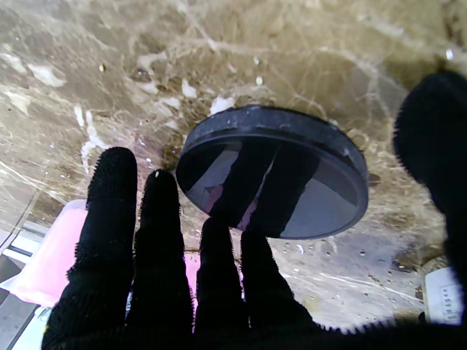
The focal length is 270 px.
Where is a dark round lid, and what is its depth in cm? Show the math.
Pixel: (273, 175)
Opposite edges: (183, 150), (367, 194)
Size in pixels = sqrt((367 - 183)**2 + (194 - 150)**2) = 189 px
Physical size ~ 7.6 cm
Distance = focal length * physical size / size in pixels = 270 * 7.6 / 189 = 10.9 cm
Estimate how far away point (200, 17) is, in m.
0.082
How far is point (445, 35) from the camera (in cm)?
6.9
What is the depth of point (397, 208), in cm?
12.7
